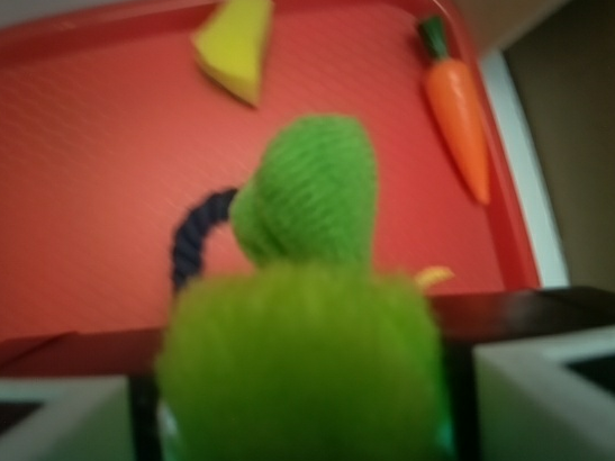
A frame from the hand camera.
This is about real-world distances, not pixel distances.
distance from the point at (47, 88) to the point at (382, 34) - 8.4 in
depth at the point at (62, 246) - 7.9 in
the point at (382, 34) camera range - 9.6 in
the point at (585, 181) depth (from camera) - 9.4 in
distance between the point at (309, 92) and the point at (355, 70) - 1.4 in
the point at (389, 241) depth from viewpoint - 9.3 in
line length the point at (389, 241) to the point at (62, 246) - 7.6 in
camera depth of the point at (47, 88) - 8.0 in
